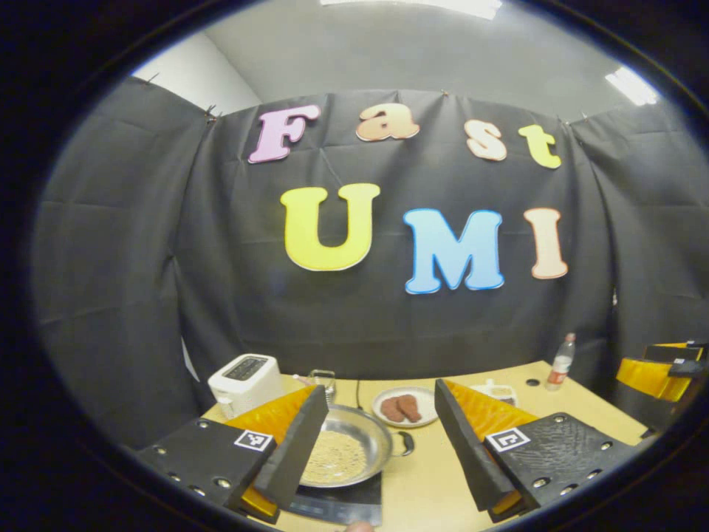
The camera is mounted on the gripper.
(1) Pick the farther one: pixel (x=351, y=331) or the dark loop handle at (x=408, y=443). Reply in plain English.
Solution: Looking at pixel (x=351, y=331) and the dark loop handle at (x=408, y=443), the one further back is pixel (x=351, y=331).
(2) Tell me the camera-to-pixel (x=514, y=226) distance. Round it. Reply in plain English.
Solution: From where the picture was taken, pixel (x=514, y=226) is about 69 centimeters away.
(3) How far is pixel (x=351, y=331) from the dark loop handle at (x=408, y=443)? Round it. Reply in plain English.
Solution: Going straight from pixel (x=351, y=331) to the dark loop handle at (x=408, y=443) covers 46 centimeters.
